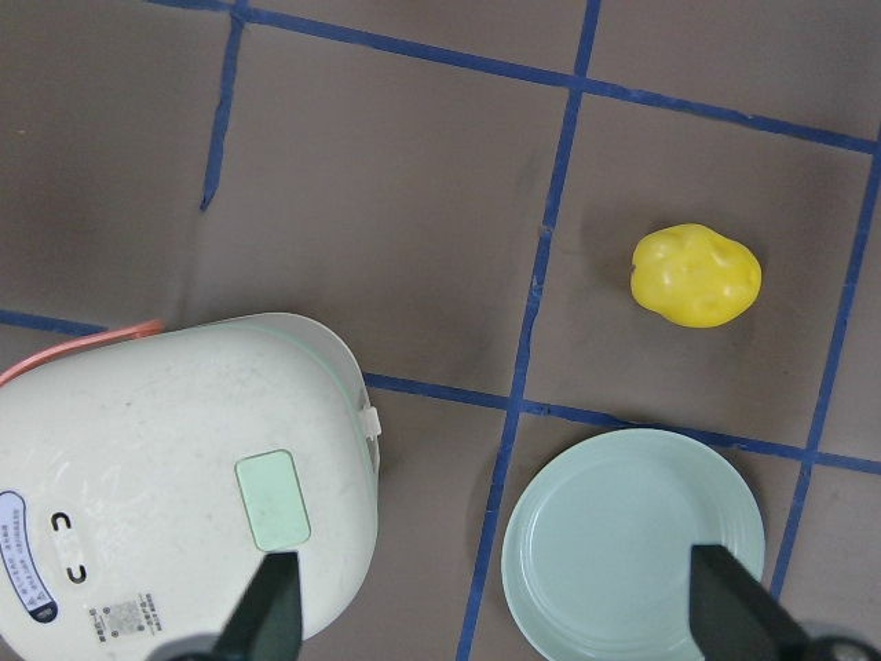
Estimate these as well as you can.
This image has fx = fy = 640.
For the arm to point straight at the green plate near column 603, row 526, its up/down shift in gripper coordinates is 12.3 cm down.
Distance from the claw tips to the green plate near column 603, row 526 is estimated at 35.9 cm.
